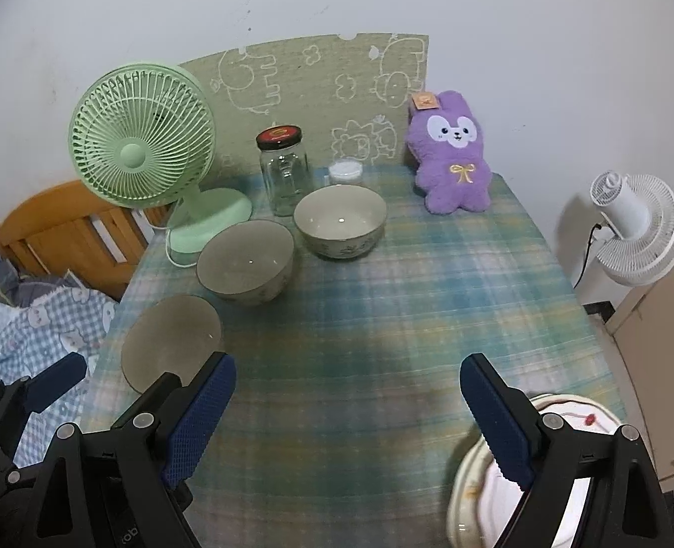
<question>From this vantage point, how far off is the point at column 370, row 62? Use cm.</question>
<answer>I'd estimate 44 cm.</answer>
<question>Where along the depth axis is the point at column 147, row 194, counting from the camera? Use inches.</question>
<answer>It's 14 in away.</answer>
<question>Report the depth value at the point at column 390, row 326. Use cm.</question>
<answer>Somewhere near 35 cm.</answer>
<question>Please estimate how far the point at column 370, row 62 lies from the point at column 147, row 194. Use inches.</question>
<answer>I'd say 16 in.</answer>
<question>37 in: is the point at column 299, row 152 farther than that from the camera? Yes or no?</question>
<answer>no</answer>
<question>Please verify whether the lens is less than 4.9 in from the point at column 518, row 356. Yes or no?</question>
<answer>no</answer>
